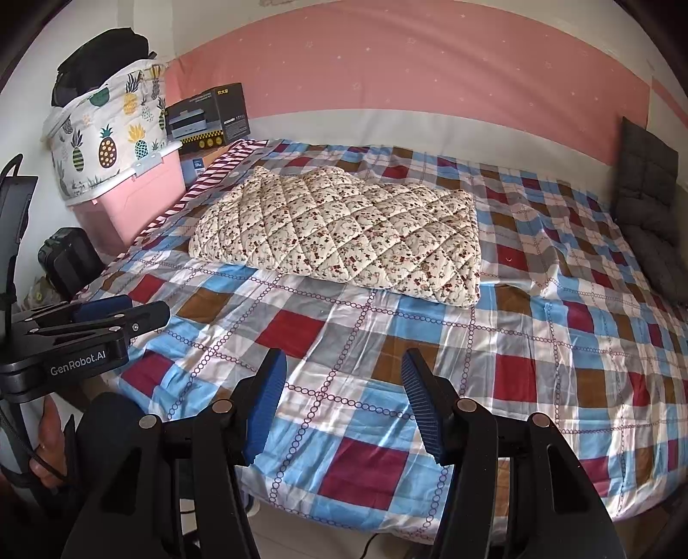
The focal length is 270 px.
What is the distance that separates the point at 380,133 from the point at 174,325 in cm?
88.8

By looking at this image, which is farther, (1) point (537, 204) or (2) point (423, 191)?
(1) point (537, 204)

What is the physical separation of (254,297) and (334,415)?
227mm

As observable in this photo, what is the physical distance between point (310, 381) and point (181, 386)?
0.174 m

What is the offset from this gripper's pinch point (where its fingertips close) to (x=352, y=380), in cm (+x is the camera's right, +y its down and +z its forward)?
(1.1, 7.2, 17.3)

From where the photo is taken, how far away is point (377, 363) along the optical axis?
1.051 ft

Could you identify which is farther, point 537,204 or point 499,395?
point 537,204

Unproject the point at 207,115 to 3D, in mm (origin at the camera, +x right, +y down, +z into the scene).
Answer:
(-532, -694, 785)

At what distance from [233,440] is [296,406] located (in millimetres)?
233

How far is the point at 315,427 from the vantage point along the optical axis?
260mm

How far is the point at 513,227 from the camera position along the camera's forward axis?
541 millimetres

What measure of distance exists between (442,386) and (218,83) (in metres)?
1.343

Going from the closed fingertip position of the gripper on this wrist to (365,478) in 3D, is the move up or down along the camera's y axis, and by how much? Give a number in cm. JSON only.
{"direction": "down", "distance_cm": 15.2}

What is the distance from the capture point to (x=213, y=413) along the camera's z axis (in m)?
0.071

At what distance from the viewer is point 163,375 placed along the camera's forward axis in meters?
0.291

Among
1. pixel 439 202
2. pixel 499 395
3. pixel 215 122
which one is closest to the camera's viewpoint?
pixel 499 395

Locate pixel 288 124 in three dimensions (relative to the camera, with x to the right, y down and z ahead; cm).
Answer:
(-21.6, -66.8, 90.8)

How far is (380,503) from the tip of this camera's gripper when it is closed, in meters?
0.187

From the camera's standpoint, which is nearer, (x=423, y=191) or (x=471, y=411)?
(x=471, y=411)

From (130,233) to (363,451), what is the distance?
2.993ft

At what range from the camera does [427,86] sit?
66.0 cm

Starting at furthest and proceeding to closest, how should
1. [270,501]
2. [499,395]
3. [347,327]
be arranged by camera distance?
[347,327]
[499,395]
[270,501]

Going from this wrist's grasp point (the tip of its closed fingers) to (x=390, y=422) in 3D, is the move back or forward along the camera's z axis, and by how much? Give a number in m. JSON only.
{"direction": "forward", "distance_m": 0.133}

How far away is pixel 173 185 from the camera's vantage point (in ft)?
2.553

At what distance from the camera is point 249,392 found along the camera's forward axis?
8.4cm

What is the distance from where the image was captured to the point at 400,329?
358mm

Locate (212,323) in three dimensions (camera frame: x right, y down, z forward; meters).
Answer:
(-0.194, 0.051, 0.362)
